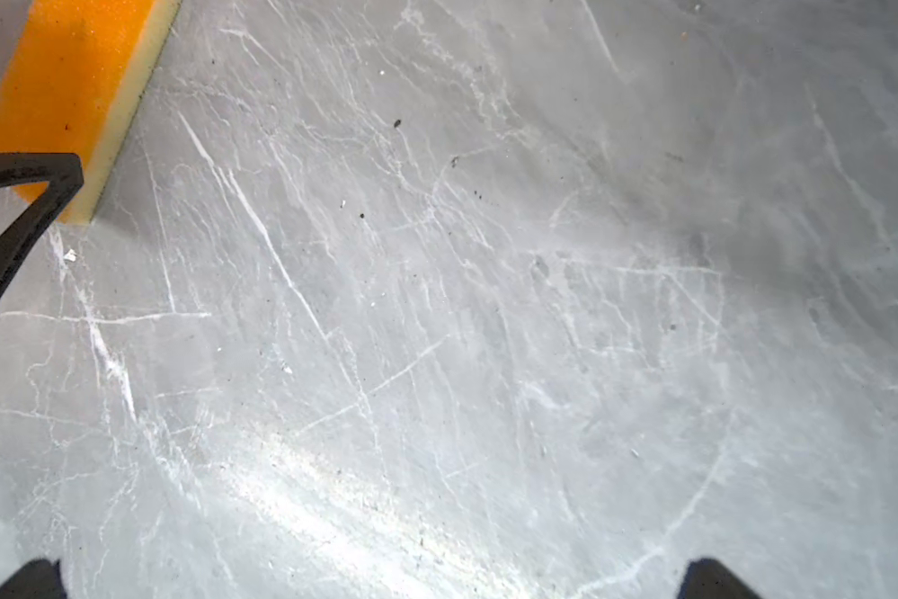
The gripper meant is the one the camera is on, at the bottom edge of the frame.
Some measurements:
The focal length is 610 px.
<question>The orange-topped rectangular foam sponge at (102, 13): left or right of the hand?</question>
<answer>left</answer>
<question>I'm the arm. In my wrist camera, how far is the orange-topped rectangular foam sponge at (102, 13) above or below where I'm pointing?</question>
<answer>up 2.0 inches</answer>
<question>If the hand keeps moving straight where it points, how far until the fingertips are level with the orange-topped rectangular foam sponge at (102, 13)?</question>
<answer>approx. 9.4 inches</answer>
